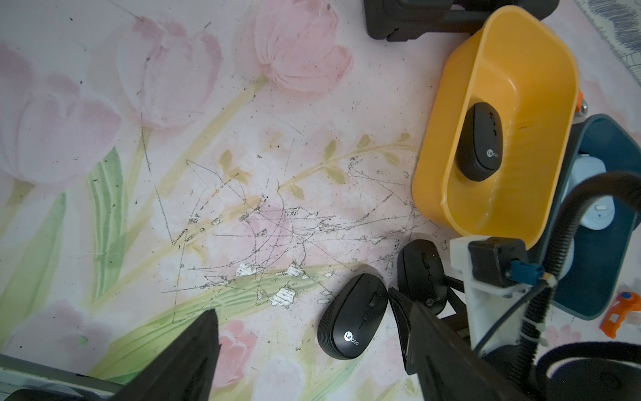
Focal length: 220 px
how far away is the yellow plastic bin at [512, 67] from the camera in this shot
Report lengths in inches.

12.1 inches

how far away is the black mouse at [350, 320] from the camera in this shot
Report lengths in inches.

9.6 inches

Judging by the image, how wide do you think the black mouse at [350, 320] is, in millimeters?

59 millimeters

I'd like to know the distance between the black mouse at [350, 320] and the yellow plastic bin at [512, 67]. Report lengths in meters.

0.380 meters

